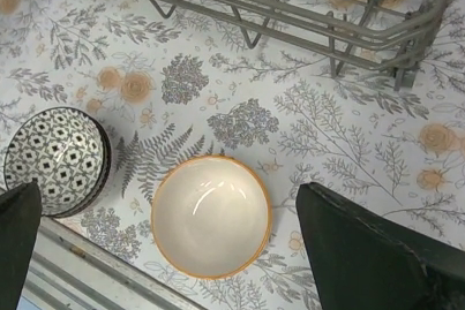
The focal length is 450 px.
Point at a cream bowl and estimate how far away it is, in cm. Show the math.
Location: (210, 212)
Edges: (211, 156), (211, 278)
Span in the image = 278 - 156 = 122 px
True span ~ 11.0 cm
Distance = focal length * true span / span in the image = 450 * 11.0 / 122 = 40.6 cm
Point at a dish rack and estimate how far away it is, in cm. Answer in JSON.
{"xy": [372, 16], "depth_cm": 46.2}
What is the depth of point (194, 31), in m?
0.531
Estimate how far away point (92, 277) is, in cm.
48.6
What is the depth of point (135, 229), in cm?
48.5
